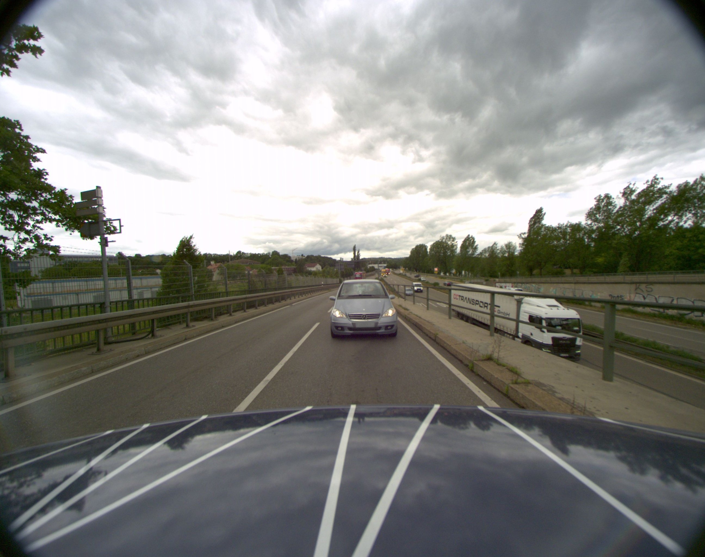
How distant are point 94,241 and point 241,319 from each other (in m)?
5.34

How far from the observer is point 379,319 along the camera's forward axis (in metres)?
6.23

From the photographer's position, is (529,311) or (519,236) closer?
(529,311)

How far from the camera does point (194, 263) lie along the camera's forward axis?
1281 cm

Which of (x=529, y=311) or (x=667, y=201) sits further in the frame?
(x=667, y=201)

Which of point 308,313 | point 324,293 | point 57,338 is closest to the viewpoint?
point 57,338

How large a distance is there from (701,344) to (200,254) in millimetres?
36508

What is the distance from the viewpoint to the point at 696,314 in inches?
989

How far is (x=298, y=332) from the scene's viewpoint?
8073mm

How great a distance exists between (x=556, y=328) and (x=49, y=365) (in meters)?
23.6

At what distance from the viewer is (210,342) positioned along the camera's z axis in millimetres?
7090

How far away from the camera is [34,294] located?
478 cm

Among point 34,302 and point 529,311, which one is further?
point 529,311

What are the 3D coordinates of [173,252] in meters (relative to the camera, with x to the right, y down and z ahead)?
(-8.90, -1.43, 12.21)

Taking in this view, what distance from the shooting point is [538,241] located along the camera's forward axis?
53.5 meters

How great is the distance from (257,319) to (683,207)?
66.4m

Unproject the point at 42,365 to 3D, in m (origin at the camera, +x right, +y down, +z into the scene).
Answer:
(-5.87, 1.58, 4.66)

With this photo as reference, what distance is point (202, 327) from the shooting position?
8.50 metres

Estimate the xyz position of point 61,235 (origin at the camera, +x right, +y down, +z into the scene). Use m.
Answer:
(-8.43, -1.31, 7.14)

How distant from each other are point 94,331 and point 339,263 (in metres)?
67.3

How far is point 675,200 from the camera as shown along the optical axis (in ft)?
127

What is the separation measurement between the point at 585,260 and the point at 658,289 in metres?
33.4

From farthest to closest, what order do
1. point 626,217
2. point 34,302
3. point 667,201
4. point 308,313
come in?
point 626,217
point 667,201
point 308,313
point 34,302
